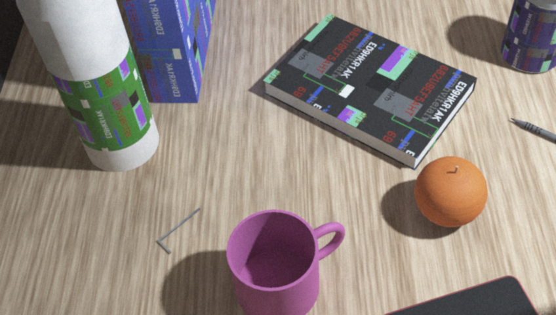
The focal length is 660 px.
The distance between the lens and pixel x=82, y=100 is 27 inches.
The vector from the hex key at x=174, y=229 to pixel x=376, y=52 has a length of 13 inches.
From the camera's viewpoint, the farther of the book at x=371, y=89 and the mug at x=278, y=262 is the book.
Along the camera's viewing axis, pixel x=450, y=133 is 31 inches out.
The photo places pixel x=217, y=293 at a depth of 27 inches.
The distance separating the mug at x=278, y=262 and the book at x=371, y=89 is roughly 10 inches.
